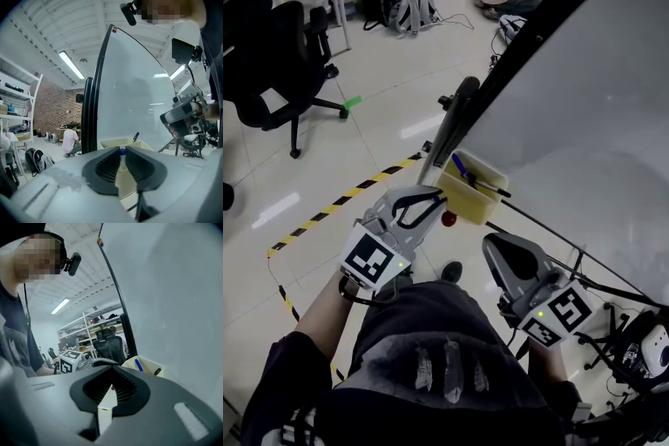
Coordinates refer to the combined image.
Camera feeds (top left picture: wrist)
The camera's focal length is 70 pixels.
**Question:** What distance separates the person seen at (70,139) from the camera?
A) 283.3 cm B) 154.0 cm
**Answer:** B

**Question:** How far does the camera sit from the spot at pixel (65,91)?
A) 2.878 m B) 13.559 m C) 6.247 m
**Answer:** A

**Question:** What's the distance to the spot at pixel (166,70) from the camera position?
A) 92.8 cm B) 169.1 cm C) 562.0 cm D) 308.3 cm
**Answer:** B

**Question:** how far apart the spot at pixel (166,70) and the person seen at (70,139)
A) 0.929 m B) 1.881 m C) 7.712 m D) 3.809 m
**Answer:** D

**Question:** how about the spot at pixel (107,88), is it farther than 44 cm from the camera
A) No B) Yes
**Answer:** A

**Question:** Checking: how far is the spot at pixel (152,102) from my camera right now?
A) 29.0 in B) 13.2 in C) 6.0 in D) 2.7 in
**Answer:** B

